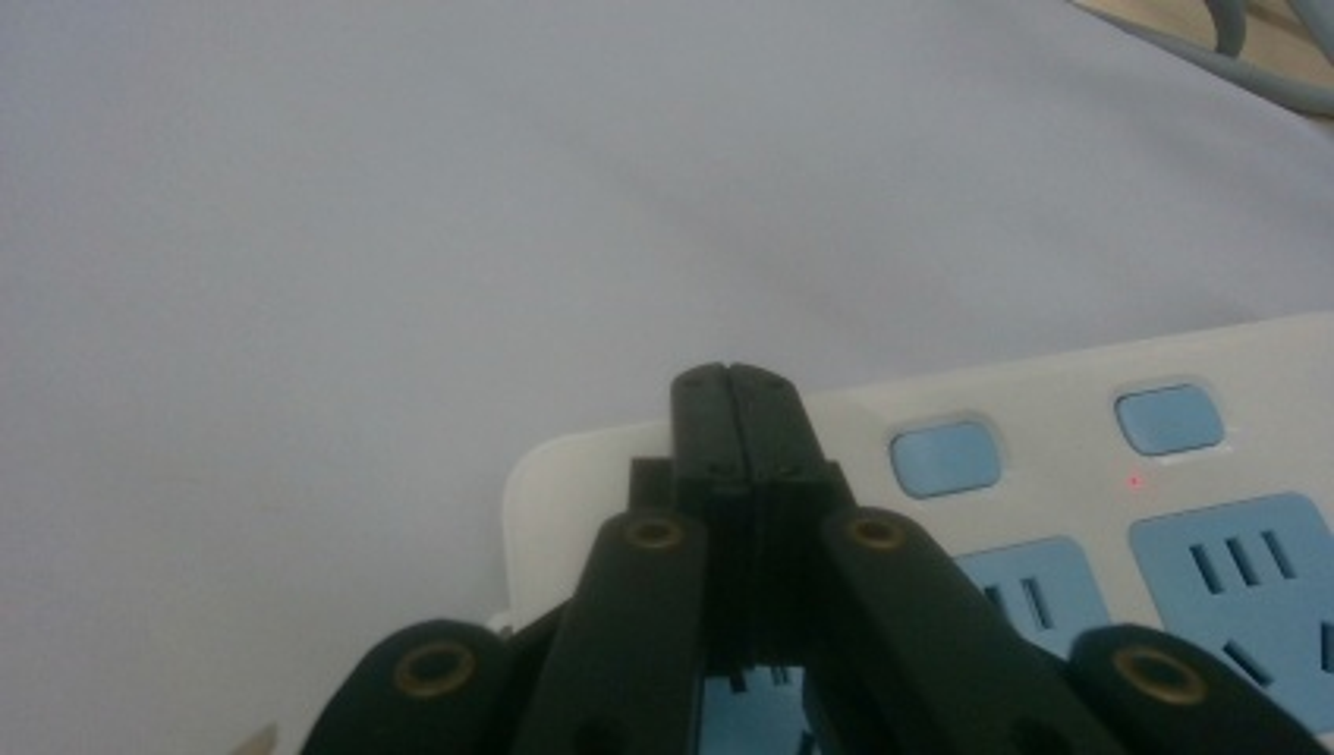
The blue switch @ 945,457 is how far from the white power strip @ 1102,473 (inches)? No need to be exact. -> 1 inch
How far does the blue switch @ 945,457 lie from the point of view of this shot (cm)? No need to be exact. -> 12 centimetres
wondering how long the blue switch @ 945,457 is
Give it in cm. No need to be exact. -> 2 centimetres
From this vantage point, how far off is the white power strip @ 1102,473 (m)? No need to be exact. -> 0.12 metres
